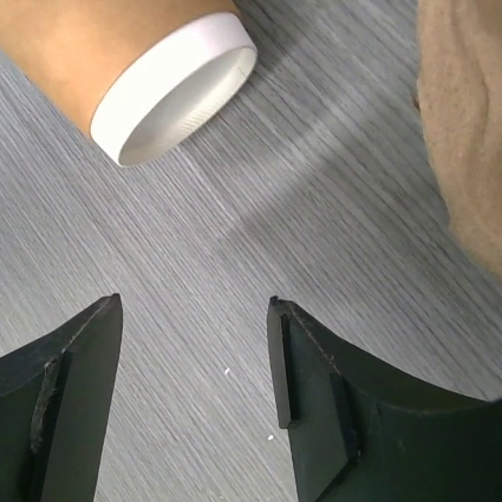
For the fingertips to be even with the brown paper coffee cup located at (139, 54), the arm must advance 0.04 m.
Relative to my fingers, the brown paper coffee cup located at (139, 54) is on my left.
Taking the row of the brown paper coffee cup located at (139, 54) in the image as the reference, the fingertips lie below it.
